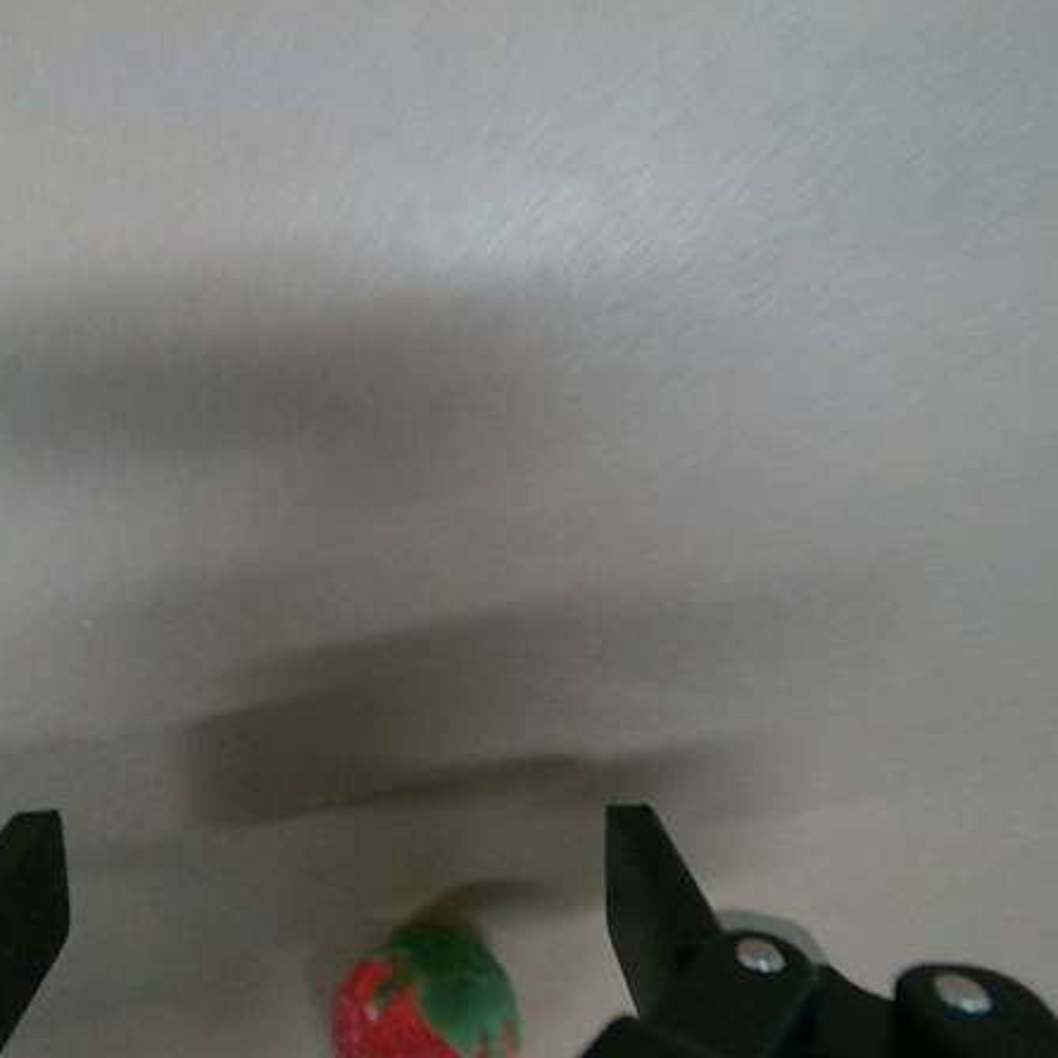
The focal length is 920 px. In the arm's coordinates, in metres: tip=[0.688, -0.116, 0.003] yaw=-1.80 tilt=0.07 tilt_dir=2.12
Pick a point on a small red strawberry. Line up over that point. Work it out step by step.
Small red strawberry: at (431, 997)
Where the gripper would land: (339, 816)
Gap right in the picture ≈ 0.017 m
Gap up in the picture ≈ -0.024 m
Picture right, in the arm's axes = (cos(yaw), sin(yaw)) = (cos(-1.80), sin(-1.80)) = (-0.227, -0.974)
Picture up, in the arm's axes = (-sin(yaw), cos(yaw)) = (0.974, -0.227)
Move = gap right * picture right + gap up * picture up = 0.017 * (-0.227, -0.974) + (-0.024) * (0.974, -0.227) = (-0.027, -0.011) m
Target = tip + move = (0.688, -0.116) + (-0.027, -0.011) = (0.661, -0.127) m
Length of the move = sqrt((-0.027)^2 + (-0.011)^2) = 0.029 m
Lined up before moving (within 0.02 m)? 0.029 >= 0.02, so no
